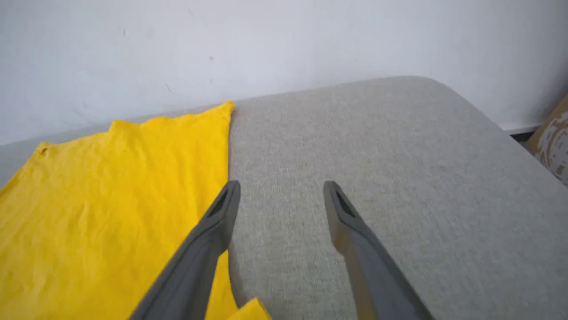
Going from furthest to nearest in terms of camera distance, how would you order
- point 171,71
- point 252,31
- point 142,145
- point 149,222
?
point 171,71
point 252,31
point 142,145
point 149,222

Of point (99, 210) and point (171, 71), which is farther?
point (171, 71)

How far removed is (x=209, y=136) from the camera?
0.315 metres

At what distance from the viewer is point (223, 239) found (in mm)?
85

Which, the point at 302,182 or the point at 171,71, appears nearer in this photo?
the point at 302,182

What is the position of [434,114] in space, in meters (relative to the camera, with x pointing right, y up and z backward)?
(0.219, 0.064, -0.312)

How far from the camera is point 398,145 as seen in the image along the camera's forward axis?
0.270 m

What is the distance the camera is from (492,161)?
243mm

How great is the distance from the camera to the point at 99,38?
42.9 cm

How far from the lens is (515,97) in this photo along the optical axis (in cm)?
56.2

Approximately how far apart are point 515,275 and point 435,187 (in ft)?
0.302

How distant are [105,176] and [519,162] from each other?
0.507 m

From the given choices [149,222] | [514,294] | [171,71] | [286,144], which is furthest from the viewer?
[171,71]

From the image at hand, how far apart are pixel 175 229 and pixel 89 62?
1.595 feet

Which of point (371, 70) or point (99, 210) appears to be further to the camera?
point (371, 70)

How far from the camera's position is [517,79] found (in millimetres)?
525

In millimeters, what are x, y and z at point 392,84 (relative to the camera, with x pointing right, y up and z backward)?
(197, 134, -392)

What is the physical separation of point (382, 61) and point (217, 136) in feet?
1.339

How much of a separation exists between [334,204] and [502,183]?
247mm

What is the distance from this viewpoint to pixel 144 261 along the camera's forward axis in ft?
0.645

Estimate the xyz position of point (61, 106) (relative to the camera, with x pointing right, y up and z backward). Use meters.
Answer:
(-0.557, 0.132, -0.532)

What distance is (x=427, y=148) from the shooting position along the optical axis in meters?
0.262

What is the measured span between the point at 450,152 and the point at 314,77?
338 millimetres
